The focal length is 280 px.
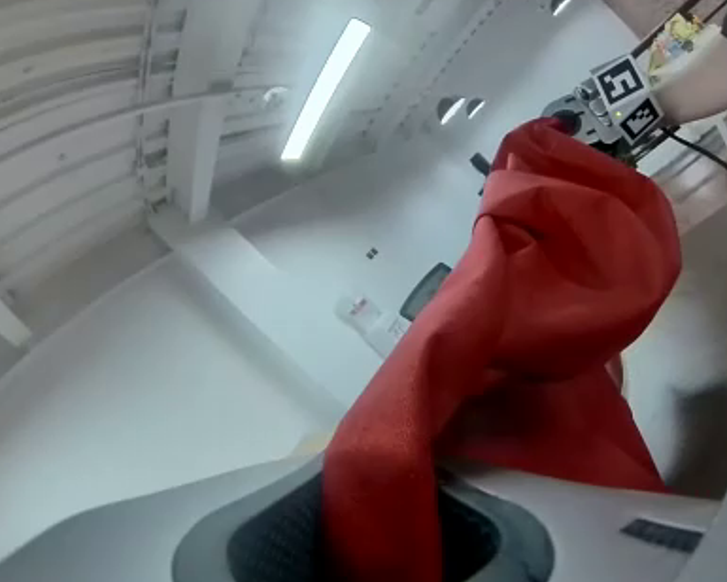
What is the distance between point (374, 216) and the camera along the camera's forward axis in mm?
3955

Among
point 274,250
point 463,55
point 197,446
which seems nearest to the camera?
point 197,446

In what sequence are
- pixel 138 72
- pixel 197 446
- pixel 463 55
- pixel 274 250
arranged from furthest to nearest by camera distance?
1. pixel 463 55
2. pixel 274 250
3. pixel 197 446
4. pixel 138 72

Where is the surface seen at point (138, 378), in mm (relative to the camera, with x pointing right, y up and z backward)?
(-1618, -623, -1682)

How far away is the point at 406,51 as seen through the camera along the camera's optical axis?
334.3 centimetres

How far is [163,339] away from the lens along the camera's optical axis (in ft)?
6.271

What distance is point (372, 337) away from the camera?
288.1 centimetres

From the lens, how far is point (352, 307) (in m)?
2.833

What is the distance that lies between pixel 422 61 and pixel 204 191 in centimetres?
385.5

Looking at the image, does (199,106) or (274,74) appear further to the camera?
(274,74)

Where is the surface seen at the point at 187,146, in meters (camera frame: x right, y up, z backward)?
(-1.172, 0.980, -1.627)

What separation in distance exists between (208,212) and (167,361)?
1.369 m

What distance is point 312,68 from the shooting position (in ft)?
7.578

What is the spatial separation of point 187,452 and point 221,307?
117.9 centimetres

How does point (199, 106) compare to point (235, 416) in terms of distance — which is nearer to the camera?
point (199, 106)

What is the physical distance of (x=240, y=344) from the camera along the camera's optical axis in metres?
2.244

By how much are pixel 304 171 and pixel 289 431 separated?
3.094 meters

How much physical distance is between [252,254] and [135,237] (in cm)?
104.8

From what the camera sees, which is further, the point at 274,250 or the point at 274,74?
the point at 274,250

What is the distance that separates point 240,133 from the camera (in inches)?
91.13

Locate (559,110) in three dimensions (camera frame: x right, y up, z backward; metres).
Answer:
(0.285, 0.265, -0.330)

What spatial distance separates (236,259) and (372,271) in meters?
1.643

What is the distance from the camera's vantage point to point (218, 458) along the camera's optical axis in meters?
1.741
